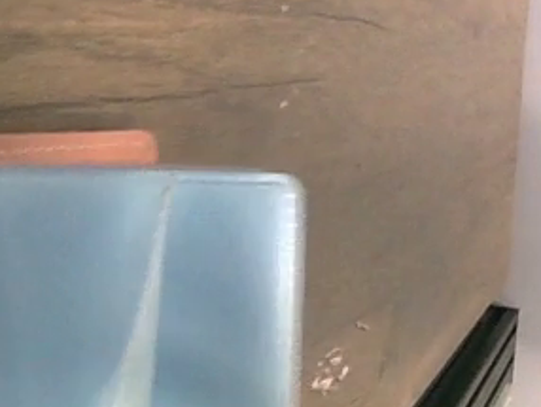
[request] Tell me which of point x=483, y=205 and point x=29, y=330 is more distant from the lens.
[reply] point x=483, y=205
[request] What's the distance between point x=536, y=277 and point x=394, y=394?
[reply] approximately 34.4 cm
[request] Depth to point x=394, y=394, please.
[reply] approximately 36.7 cm
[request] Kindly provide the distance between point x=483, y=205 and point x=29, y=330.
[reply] approximately 44.7 cm
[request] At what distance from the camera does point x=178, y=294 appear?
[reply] approximately 9.8 cm
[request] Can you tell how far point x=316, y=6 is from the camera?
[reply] approximately 25.0 cm
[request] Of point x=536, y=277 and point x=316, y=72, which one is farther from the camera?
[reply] point x=536, y=277
